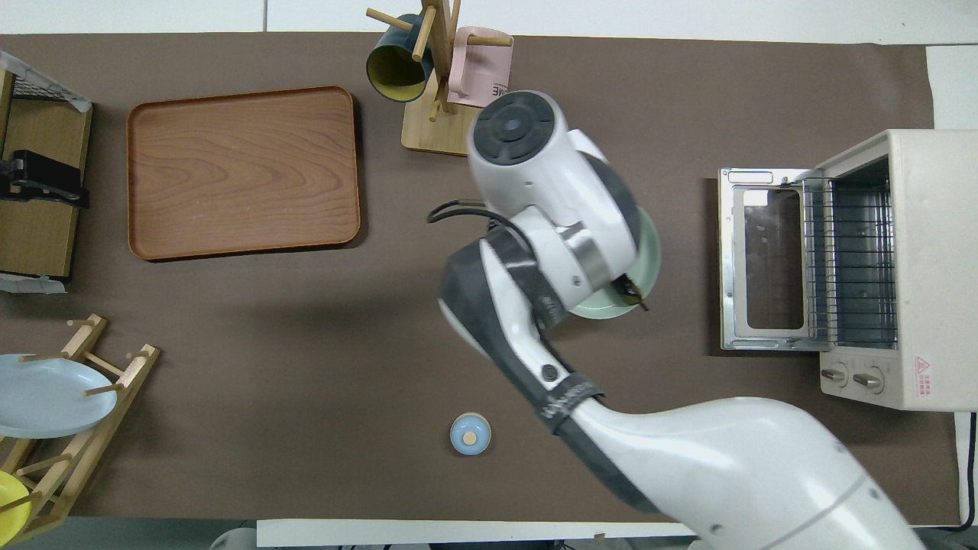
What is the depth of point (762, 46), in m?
0.885
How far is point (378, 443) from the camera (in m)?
0.830
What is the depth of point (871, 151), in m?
0.722
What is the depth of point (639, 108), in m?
0.880
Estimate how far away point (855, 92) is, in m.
0.883
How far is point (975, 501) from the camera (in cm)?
81.5
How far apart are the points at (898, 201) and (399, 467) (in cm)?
78.7
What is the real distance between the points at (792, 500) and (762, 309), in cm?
60.0
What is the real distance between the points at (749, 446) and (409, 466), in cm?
60.3
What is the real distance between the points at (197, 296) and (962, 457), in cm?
124.4
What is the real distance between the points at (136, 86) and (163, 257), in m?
0.298
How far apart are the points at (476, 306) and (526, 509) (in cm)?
52.7
